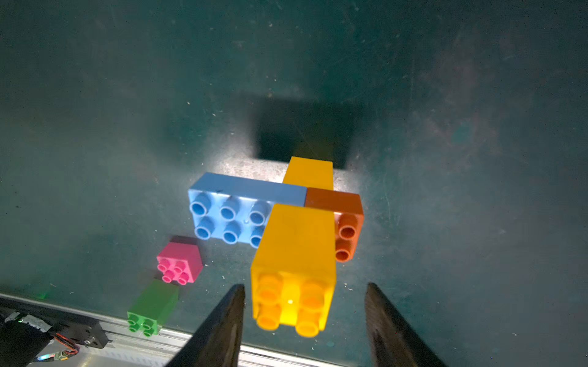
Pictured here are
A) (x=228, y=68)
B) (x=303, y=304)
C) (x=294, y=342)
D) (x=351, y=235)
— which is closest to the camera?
(x=303, y=304)

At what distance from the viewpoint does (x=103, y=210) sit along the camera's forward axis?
0.212m

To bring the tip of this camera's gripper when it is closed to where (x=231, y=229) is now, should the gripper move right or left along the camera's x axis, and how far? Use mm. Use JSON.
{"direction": "left", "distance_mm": 37}

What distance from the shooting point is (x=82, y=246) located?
0.800 feet

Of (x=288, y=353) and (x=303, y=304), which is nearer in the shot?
(x=303, y=304)

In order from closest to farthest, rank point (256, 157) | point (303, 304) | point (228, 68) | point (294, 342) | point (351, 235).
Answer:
point (303, 304) → point (351, 235) → point (228, 68) → point (256, 157) → point (294, 342)

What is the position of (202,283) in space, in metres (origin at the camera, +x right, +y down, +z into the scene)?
(-0.114, 0.114, 0.247)

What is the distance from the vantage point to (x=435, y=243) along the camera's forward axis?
0.589 ft

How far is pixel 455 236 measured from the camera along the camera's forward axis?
174 millimetres

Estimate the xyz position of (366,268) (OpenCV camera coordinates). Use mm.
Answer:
(69, 81, 204)

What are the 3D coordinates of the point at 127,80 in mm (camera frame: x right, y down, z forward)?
(-123, -68, 150)

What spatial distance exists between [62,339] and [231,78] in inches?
18.83

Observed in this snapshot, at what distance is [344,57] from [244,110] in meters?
0.074

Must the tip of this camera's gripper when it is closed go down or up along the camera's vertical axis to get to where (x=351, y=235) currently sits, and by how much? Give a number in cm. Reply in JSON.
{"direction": "up", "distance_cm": 2.4}

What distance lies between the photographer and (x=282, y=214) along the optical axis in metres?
0.101

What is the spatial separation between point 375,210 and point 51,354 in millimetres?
564

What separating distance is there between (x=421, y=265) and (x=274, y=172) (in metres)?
0.159

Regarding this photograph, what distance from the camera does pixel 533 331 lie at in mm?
215

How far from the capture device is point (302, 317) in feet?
0.263

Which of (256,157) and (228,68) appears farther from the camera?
(256,157)

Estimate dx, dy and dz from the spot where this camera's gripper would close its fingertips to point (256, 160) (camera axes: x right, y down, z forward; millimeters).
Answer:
(-33, -66, 69)

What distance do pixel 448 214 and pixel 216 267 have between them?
23.1 centimetres

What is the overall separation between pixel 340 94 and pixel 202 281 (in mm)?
245

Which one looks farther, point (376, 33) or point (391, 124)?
point (391, 124)

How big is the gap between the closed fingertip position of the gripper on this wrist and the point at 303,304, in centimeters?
1.9

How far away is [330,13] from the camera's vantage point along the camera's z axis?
118mm

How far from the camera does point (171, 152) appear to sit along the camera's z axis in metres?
0.172
